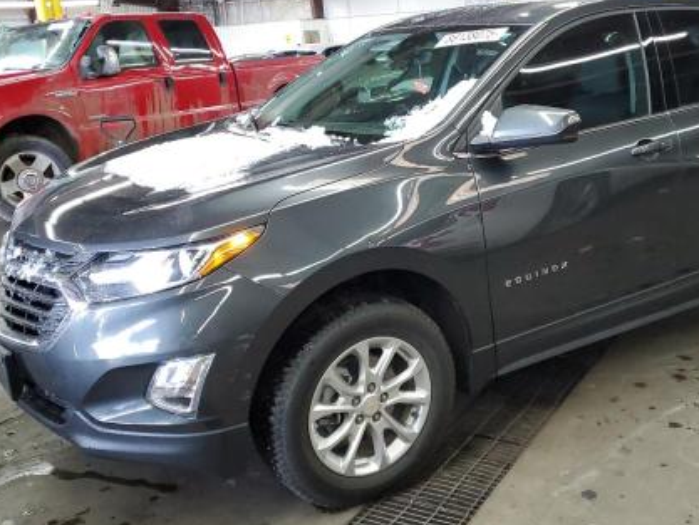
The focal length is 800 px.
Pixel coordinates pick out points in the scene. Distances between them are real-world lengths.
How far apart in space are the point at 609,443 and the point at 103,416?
1771 mm

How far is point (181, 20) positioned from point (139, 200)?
596 centimetres

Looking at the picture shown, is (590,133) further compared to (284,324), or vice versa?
(590,133)

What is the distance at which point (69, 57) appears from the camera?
7.23 m

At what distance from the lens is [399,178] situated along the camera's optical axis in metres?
2.60

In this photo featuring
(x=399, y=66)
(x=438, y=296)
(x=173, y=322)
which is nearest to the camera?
(x=173, y=322)

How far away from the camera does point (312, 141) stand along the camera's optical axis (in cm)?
297

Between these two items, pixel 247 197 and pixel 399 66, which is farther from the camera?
pixel 399 66

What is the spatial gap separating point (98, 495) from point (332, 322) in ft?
3.72

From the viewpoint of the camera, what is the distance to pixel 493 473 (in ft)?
9.23

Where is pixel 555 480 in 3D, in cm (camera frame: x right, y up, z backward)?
(71, -75, -272)

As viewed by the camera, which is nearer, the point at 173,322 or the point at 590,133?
the point at 173,322

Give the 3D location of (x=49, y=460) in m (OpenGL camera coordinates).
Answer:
(-1.15, -0.76, -3.21)

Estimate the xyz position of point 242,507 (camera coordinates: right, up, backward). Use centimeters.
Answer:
(-36, -83, -277)

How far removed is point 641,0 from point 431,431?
1.97 m

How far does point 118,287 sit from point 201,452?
1.76ft

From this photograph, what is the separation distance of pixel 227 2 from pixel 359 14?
5819 mm

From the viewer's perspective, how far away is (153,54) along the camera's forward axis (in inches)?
306

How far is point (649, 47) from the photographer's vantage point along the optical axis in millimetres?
3188

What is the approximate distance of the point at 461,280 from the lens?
105 inches

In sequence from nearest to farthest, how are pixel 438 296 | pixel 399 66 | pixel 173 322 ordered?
pixel 173 322 → pixel 438 296 → pixel 399 66

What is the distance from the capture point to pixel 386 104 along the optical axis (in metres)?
3.10

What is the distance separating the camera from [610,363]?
3.61 metres
